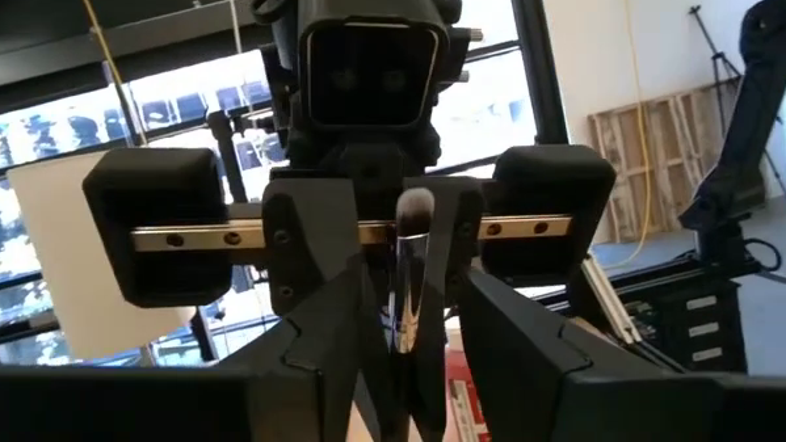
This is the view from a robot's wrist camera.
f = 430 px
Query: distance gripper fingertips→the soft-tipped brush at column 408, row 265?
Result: 5 mm
